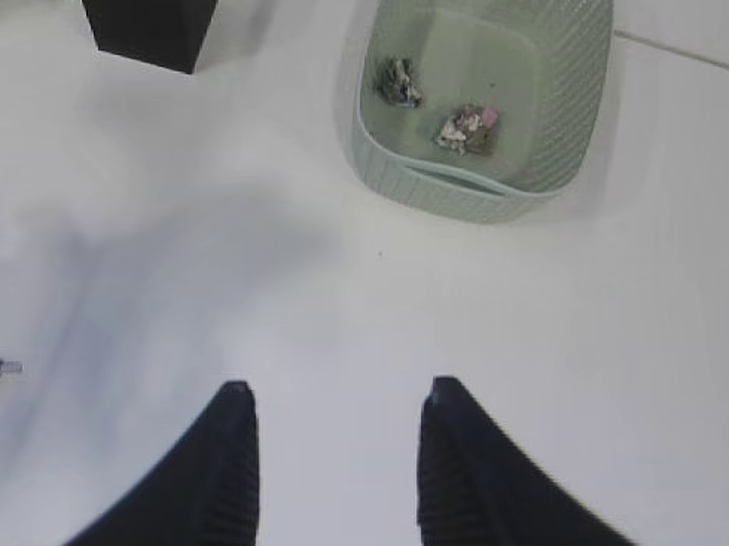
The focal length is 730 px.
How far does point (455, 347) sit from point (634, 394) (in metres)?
0.126

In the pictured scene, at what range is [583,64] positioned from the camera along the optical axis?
51.6cm

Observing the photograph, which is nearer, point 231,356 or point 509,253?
point 231,356

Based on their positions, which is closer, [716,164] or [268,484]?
[268,484]

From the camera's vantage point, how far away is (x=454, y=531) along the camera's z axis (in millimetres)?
98

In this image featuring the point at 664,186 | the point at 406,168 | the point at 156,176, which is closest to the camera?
the point at 406,168

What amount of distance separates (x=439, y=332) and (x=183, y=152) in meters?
0.221

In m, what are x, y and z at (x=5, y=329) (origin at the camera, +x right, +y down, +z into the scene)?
(-0.229, 0.036, 0.463)

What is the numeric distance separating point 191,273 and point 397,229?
0.485 feet

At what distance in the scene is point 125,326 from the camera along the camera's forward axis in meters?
0.474

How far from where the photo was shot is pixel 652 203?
556mm

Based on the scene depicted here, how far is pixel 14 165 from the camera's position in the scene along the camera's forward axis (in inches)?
19.57

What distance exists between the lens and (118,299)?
1.570ft

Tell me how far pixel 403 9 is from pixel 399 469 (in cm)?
34.0

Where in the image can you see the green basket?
(378,142)

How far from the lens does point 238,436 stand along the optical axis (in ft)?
0.322

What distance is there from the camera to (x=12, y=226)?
484 mm

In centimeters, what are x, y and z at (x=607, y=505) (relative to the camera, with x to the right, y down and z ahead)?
(15.6, 14.9, 48.4)
